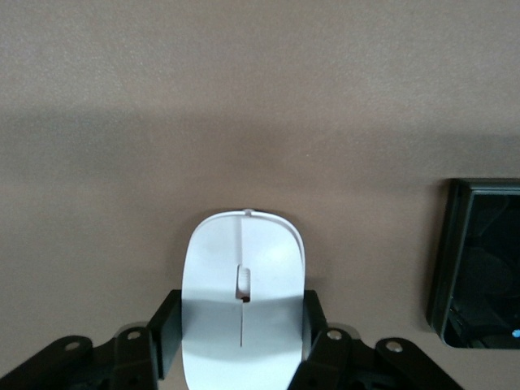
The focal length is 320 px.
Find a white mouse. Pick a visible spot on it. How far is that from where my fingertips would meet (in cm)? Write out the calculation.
Where the fingertips would meet: at (242, 317), depth ~ 16.4 cm
White mouse: at (244, 267), depth ~ 14.0 cm
Ahead = object depth - fingertip depth = 14.0 - 16.4 = -2.4 cm
Right of the fingertips ~ 0.2 cm
Down from the fingertips ~ -3.1 cm
Straight-line distance = sqrt(ahead**2 + right**2 + down**2) = sqrt((-2.4)**2 + 0.2**2 + (-3.1)**2) = 3.9 cm
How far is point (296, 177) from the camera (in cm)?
14.4
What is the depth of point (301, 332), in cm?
14.5
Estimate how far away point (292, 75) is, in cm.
13.2
